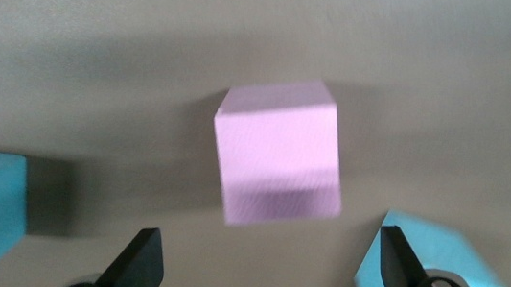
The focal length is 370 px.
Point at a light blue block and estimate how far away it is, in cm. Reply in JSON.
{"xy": [5, 167], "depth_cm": 22.6}
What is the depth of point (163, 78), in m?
0.236
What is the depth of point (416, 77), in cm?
24.6
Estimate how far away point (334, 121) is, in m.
0.192
